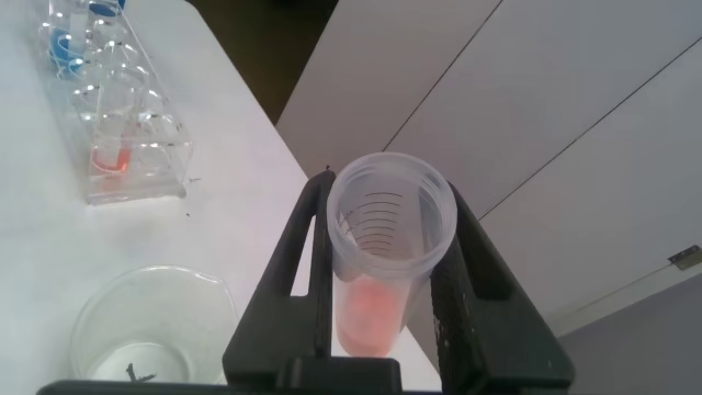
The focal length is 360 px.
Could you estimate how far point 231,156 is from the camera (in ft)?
1.42

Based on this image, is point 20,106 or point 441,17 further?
point 441,17

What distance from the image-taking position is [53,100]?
14.08 inches

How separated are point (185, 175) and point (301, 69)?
220.0 centimetres

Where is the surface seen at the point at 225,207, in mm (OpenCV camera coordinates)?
(-131, 7, 379)

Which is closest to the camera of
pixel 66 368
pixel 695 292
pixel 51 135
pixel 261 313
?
pixel 261 313

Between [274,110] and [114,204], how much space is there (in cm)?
172.4

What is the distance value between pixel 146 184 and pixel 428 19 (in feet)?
3.16

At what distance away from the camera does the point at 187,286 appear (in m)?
0.22

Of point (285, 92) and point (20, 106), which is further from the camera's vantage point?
point (285, 92)

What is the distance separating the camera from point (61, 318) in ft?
0.81

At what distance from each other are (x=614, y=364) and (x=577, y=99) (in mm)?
626

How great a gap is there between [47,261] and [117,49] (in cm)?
22.0

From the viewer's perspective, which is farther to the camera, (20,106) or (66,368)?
(20,106)

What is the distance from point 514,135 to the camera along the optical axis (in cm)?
97.2

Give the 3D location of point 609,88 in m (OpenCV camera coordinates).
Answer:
(0.604, -0.262, 0.815)

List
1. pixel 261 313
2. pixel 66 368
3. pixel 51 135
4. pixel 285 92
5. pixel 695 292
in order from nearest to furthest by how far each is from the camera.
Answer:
pixel 261 313 → pixel 66 368 → pixel 51 135 → pixel 695 292 → pixel 285 92

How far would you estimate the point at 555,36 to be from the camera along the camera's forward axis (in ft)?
2.84

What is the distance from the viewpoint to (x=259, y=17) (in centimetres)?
262.5

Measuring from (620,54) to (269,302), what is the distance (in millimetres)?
1017

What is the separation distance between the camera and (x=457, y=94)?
106.1 cm

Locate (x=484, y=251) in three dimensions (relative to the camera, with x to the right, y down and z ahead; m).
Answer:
(0.035, 0.013, 0.091)

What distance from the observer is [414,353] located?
1.239ft
